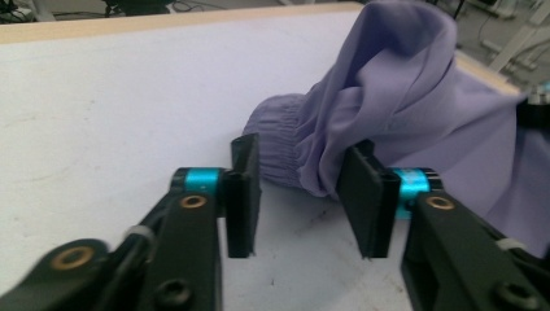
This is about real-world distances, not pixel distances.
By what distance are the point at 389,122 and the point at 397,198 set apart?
0.033 m

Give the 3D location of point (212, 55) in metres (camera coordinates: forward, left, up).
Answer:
(0.266, 0.060, 0.095)

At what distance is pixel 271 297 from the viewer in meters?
0.129

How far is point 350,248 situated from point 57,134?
183 millimetres

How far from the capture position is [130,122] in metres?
0.185

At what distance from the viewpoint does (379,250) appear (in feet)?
0.280

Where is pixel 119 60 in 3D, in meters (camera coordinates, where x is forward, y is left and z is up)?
(0.230, 0.128, 0.078)

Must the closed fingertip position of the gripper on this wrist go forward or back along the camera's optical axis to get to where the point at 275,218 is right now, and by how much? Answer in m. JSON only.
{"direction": "forward", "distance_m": 0.045}

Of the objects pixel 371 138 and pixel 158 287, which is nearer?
pixel 158 287

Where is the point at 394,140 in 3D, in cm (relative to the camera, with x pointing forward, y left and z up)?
(11.6, -4.9, 0.6)

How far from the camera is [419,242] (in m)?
0.072

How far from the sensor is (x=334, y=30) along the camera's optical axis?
0.382 meters

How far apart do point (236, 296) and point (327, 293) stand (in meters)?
0.044

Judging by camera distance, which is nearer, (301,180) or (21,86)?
(301,180)

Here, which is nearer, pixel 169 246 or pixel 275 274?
pixel 169 246

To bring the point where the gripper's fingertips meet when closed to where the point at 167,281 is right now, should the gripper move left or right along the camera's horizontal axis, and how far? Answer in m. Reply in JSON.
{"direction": "left", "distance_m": 0.028}

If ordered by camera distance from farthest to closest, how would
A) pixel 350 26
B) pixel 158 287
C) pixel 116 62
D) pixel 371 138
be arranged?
1. pixel 350 26
2. pixel 116 62
3. pixel 371 138
4. pixel 158 287

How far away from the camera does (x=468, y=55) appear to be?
93.32 inches

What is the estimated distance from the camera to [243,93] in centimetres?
23.4

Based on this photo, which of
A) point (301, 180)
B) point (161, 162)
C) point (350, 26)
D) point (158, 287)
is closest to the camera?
point (158, 287)

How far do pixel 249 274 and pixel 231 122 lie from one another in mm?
110

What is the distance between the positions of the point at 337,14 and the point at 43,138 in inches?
16.19

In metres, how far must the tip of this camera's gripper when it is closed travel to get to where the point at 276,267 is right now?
0.056

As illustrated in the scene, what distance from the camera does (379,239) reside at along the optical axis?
8.4cm

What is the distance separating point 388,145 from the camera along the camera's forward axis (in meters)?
0.118

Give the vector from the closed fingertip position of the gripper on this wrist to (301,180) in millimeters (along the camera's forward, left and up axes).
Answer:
(23, -3, -5)

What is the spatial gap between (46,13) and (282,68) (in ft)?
5.090
